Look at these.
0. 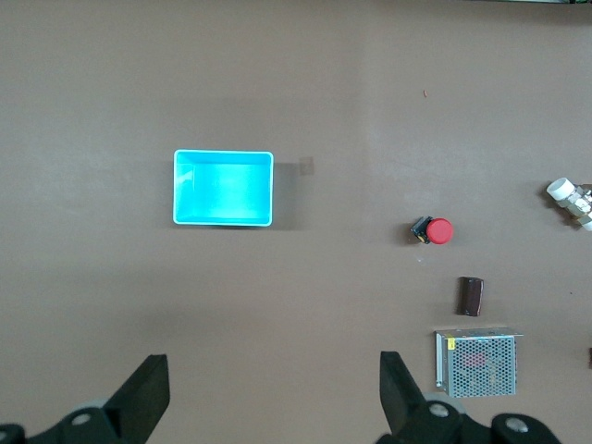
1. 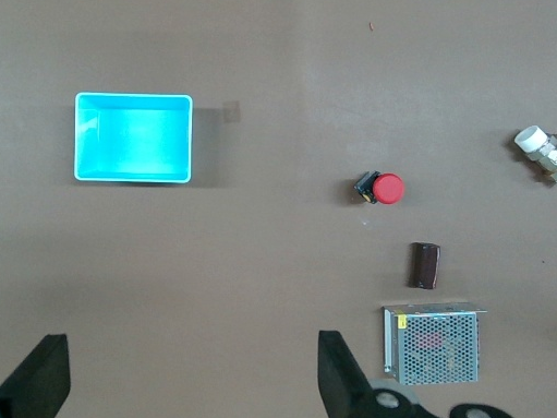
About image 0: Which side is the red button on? Right.
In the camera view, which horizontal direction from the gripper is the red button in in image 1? Right.
